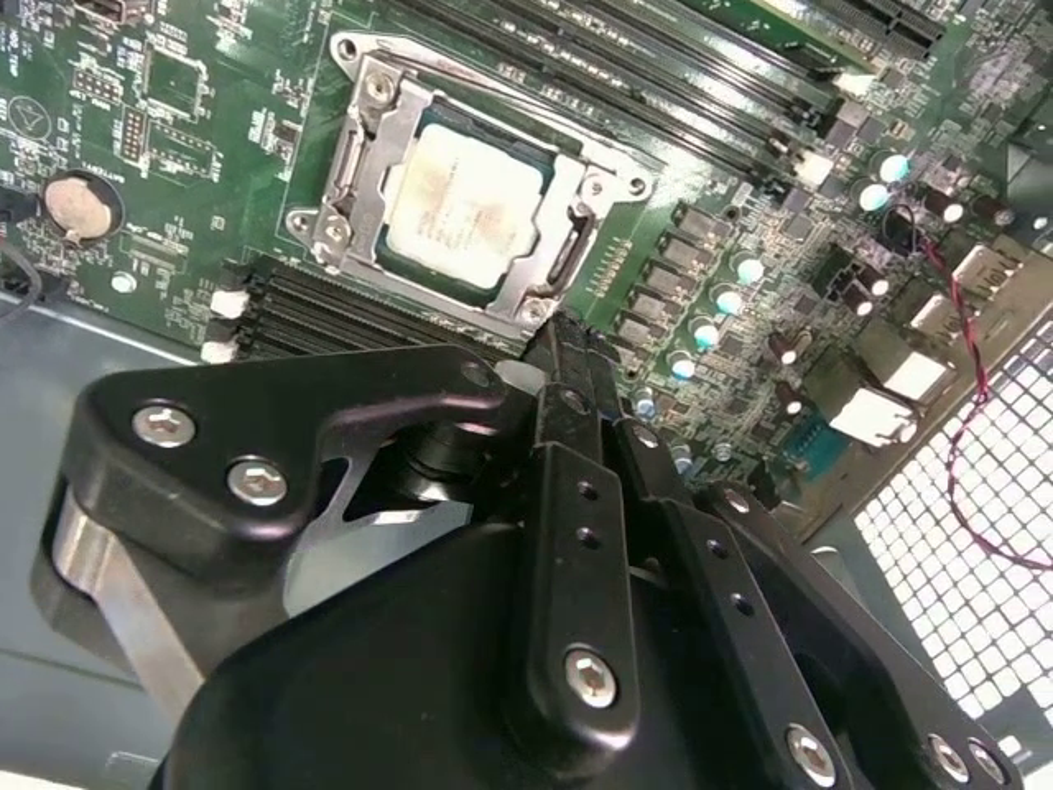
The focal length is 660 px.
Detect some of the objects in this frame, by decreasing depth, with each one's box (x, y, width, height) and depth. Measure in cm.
1. metal CPU socket bracket: [286, 33, 369, 306]; 18.7 cm
2. green motherboard: [0, 0, 1053, 479]; 18.4 cm
3. red wire: [921, 240, 132, 331]; 17.6 cm

